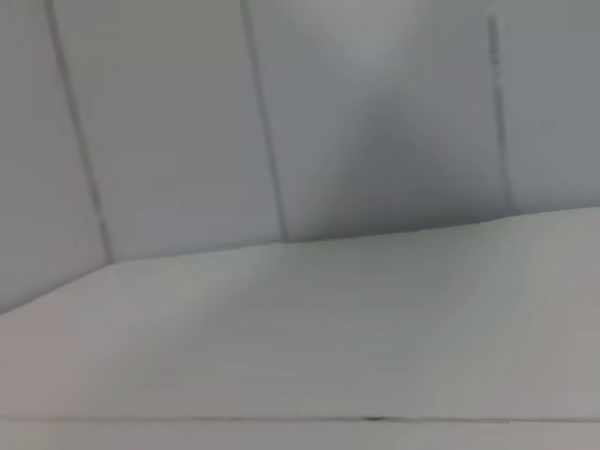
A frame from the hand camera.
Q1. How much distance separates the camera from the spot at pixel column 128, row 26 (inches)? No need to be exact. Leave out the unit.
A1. 42

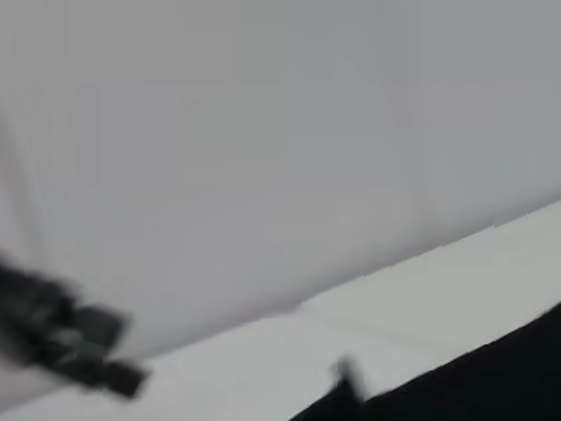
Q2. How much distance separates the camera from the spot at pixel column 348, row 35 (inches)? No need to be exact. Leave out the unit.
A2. 37

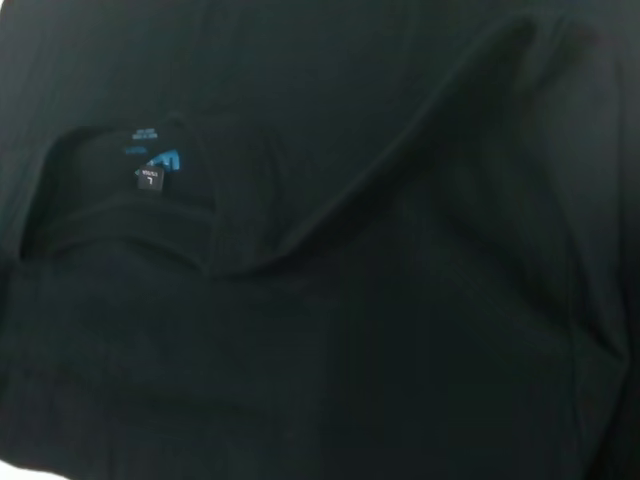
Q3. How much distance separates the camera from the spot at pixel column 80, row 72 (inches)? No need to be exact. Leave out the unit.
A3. 17

